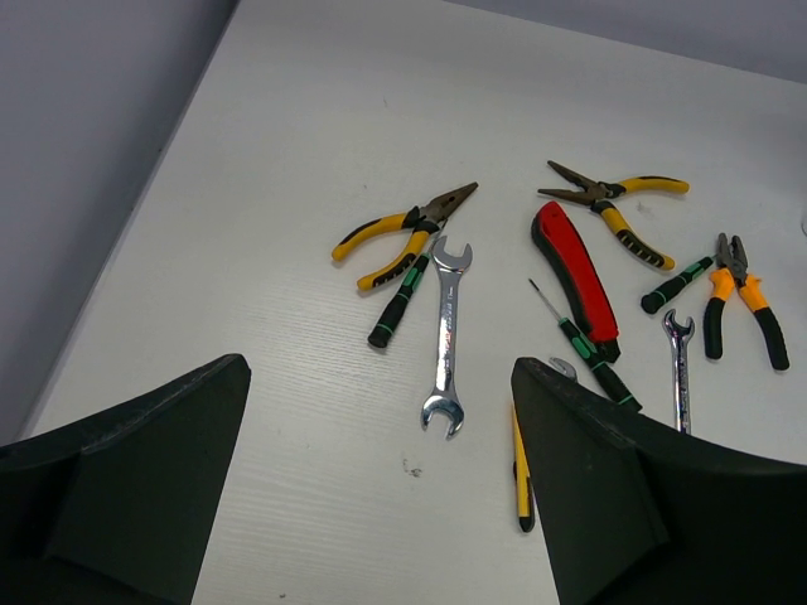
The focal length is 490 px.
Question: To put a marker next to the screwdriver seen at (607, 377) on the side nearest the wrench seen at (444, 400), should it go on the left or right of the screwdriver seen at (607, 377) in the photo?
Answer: left

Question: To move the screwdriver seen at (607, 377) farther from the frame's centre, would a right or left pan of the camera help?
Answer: left

